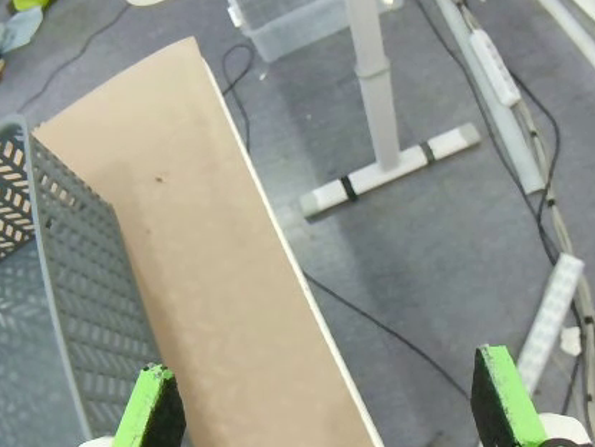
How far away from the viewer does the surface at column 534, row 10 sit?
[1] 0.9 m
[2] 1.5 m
2
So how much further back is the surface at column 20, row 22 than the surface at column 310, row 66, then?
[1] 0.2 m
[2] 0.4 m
2
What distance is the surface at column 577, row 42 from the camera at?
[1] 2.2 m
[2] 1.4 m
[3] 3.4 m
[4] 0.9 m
2
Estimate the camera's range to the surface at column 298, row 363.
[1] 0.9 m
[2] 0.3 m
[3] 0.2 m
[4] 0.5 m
2
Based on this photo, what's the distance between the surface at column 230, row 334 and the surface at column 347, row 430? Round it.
0.1 m
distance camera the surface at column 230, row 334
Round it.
0.4 m
